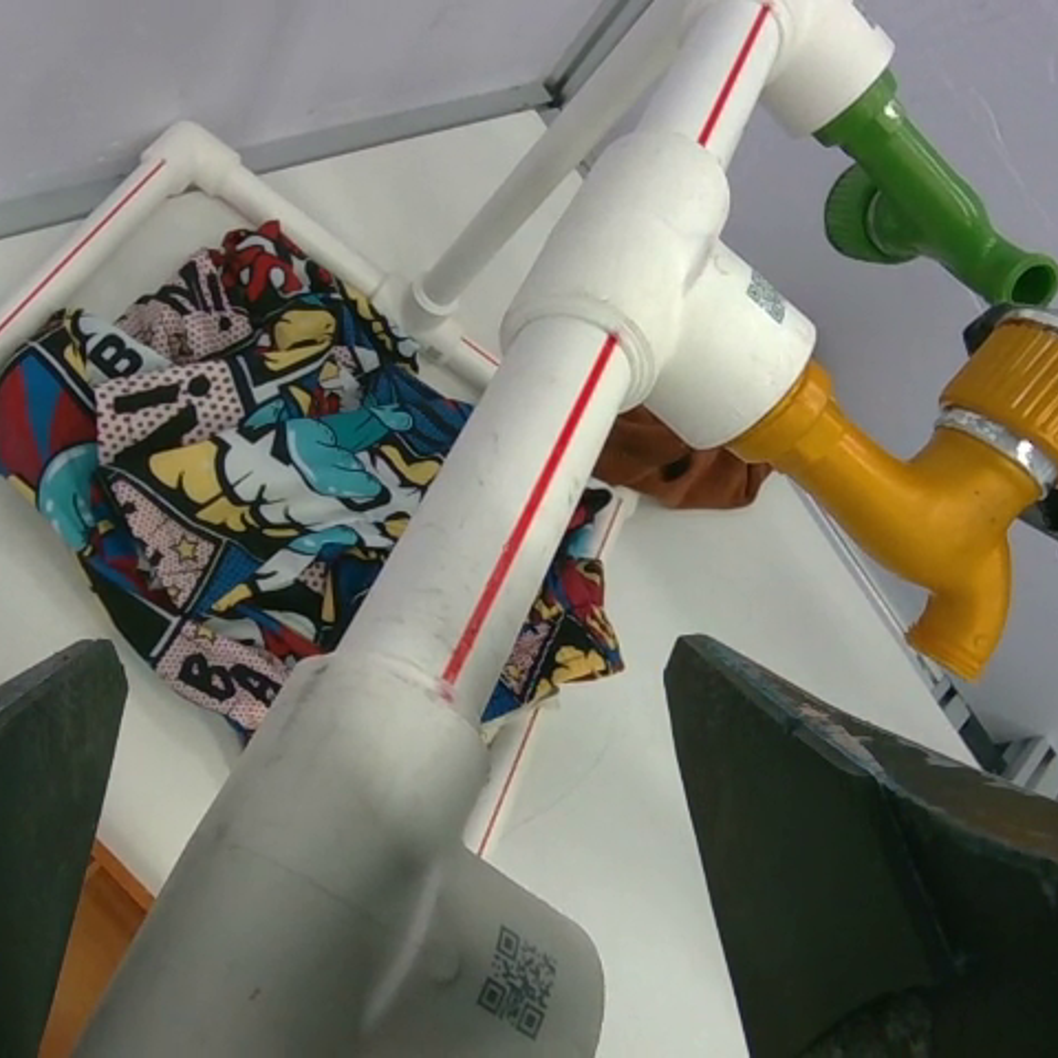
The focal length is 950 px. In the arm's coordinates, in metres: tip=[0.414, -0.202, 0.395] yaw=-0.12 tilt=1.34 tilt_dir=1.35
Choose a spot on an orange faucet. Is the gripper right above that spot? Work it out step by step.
Orange faucet: at (1023, 439)
Spot straight below the gripper: (390, 651)
Offset right in the image ≈ 0.162 m
Offset up in the image ≈ 0.069 m
Image right, in the arm's axes = (cos(yaw), sin(yaw)) = (cos(-0.12), sin(-0.12)) = (0.993, -0.120)
Image up, in the arm's axes = (-sin(yaw), cos(yaw)) = (0.120, 0.993)
Move = offset right × image right + offset up × image up = 0.162 × (0.993, -0.120) + 0.069 × (0.120, 0.993) = (0.169, 0.049) m
Target = tip + move = (0.414, -0.202) + (0.169, 0.049) = (0.583, -0.153) m
Length of the move = √(0.169² + 0.049²) = 0.176 m
Lined up (within 0.02 m)? 0.176 ≥ 0.02, so no
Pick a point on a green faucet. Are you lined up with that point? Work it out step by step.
Green faucet: at (907, 210)
Spot straight below the gripper: (390, 651)
Offset right in the image ≈ 0.196 m
Offset up in the image ≈ 0.183 m
Image right, in the arm's axes = (cos(yaw), sin(yaw)) = (cos(-0.12), sin(-0.12)) = (0.993, -0.120)
Image up, in the arm's axes = (-sin(yaw), cos(yaw)) = (0.120, 0.993)
Move = offset right × image right + offset up × image up = 0.196 × (0.993, -0.120) + 0.183 × (0.120, 0.993) = (0.217, 0.158) m
Target = tip + move = (0.414, -0.202) + (0.217, 0.158) = (0.631, -0.044) m
Length of the move = √(0.217² + 0.158²) = 0.268 m
Lined up (within 0.02 m)? 0.268 ≥ 0.02, so no
